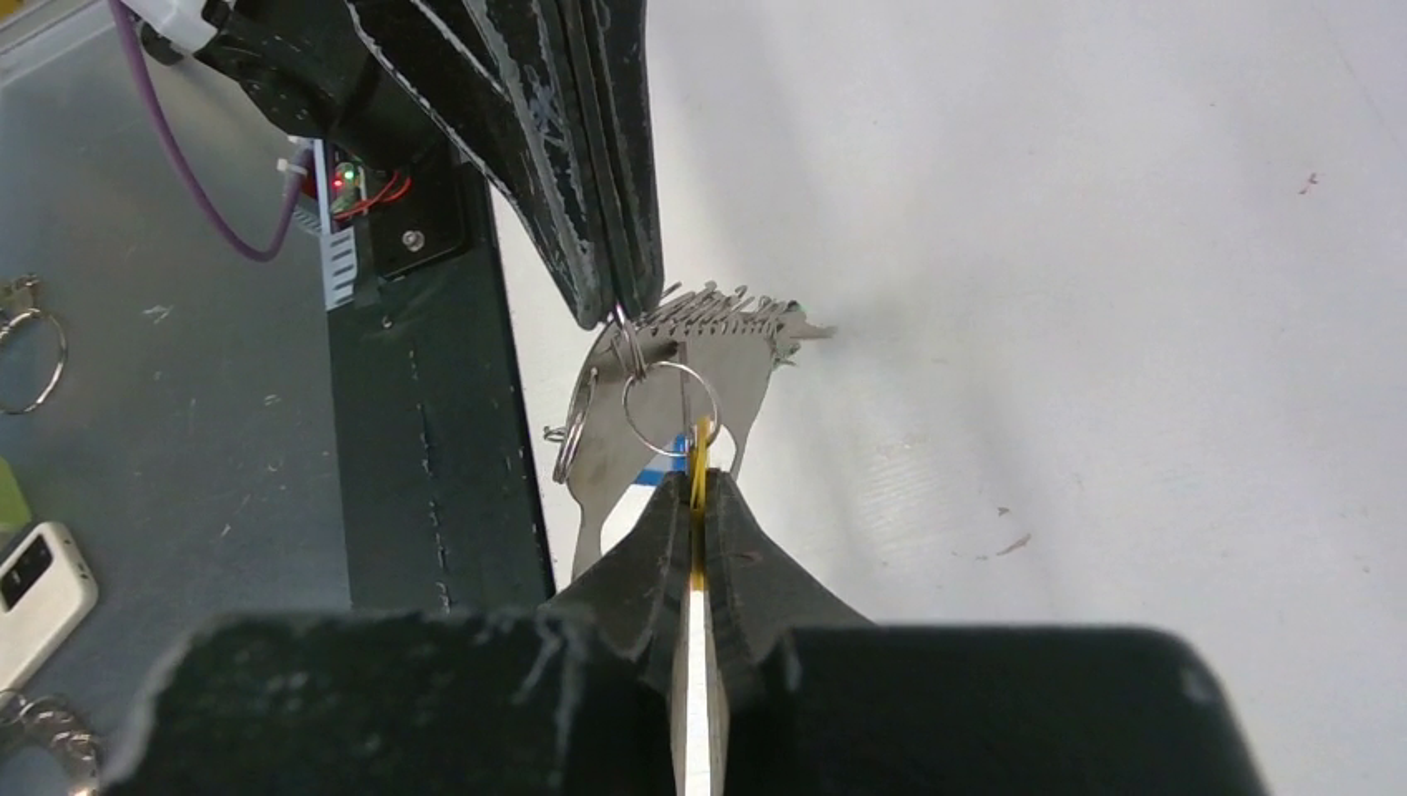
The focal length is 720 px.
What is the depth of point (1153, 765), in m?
0.03
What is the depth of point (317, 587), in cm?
44.1
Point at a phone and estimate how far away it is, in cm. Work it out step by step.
Location: (45, 579)
Edge pixels: (48, 523), (48, 655)
Size in pixels = 655 - 523 = 132 px
True size ~ 9.1 cm
Depth = focal length * true size / size in pixels = 720 * 9.1 / 132 = 49.6 cm
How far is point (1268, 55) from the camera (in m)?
0.34
